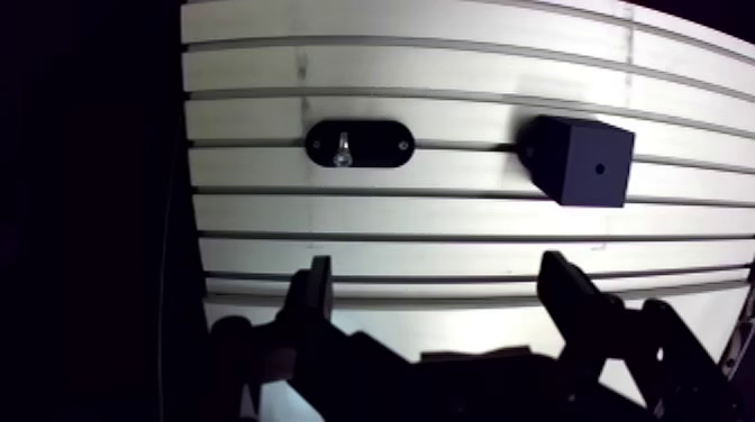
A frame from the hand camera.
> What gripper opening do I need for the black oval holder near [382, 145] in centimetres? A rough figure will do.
It measures about 5 centimeters.
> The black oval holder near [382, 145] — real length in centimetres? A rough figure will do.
Roughly 11 centimeters.
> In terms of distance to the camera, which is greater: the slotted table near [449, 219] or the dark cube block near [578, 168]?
Probably the slotted table.
